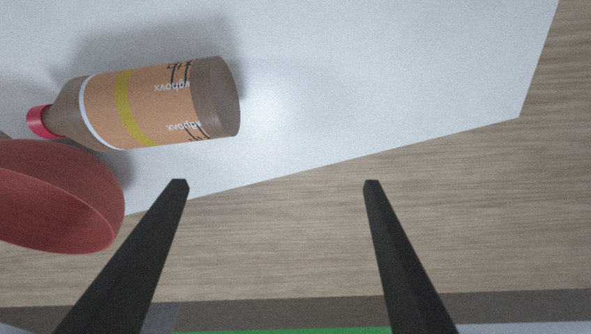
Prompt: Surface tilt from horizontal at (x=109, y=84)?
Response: 64 degrees

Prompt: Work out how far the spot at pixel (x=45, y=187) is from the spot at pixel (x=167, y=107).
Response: 27.7 centimeters

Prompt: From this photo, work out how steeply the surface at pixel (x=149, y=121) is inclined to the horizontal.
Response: 9 degrees

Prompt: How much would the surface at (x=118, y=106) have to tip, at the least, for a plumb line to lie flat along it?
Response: 58 degrees

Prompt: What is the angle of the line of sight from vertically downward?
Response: 43 degrees

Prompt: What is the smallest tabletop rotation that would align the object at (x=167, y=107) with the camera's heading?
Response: 83 degrees

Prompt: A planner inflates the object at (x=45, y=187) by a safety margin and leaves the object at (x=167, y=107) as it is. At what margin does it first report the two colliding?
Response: 1.9 centimeters

